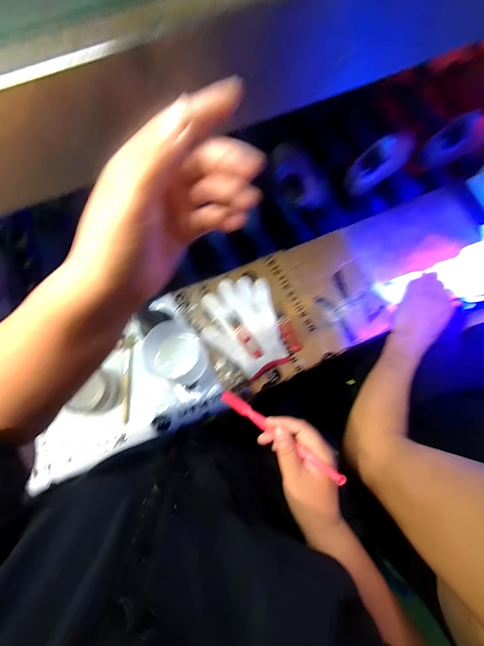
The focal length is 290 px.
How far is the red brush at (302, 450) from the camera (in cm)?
35.3
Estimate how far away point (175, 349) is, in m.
0.467
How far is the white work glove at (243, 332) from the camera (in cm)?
55.9
